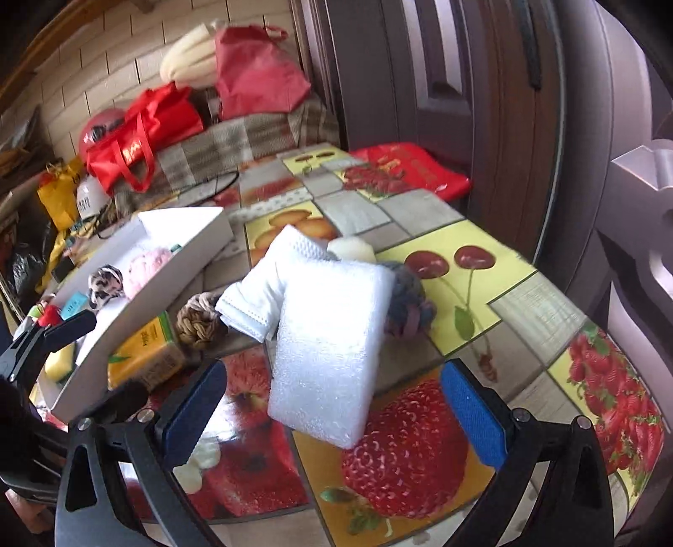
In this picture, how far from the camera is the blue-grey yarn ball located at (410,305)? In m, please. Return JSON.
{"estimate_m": 0.13}
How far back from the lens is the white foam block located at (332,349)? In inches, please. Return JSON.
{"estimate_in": 4}
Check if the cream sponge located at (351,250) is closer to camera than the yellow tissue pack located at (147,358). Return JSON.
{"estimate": false}
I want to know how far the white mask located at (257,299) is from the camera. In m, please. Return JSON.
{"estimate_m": 0.16}
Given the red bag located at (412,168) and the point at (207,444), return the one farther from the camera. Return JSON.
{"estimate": "red bag located at (412,168)"}
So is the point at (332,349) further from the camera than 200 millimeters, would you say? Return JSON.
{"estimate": false}
